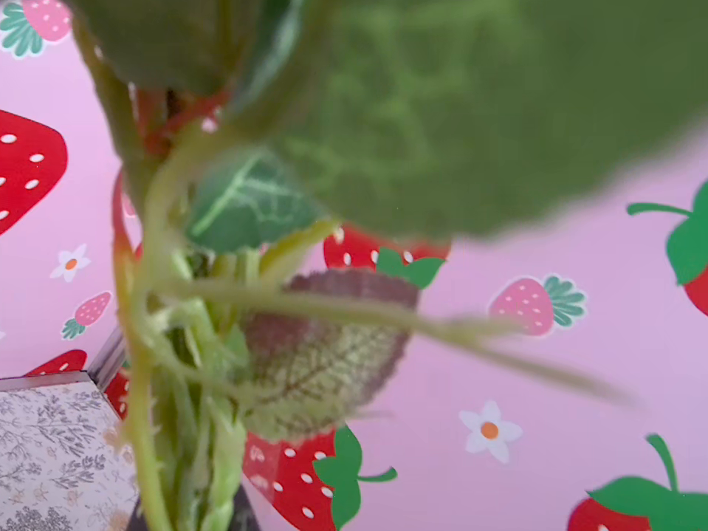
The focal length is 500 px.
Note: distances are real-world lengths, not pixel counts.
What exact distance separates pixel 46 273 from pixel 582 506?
0.66 m

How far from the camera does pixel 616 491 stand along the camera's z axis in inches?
25.90

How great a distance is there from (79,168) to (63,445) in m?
0.34

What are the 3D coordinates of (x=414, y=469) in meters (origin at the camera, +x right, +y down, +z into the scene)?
(0.063, 0.236, 0.698)

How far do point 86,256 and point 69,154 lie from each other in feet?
0.56

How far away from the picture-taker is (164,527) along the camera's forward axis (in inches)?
2.81

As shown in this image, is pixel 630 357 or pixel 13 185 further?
pixel 630 357

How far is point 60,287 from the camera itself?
0.59 metres

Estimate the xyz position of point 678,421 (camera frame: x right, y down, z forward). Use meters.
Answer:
(0.314, 0.144, 0.654)

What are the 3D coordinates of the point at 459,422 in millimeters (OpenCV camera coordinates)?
(115, 177, 693)

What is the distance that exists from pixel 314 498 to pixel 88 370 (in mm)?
404

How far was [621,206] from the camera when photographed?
68.1 centimetres

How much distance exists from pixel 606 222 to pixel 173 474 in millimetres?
681

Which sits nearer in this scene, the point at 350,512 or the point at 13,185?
the point at 13,185

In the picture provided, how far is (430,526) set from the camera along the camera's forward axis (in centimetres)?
68.9

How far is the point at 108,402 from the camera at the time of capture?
0.73m

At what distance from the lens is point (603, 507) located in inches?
25.96

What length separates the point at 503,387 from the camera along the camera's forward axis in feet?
2.25

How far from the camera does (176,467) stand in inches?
3.00

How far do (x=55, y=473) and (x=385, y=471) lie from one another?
41.6cm
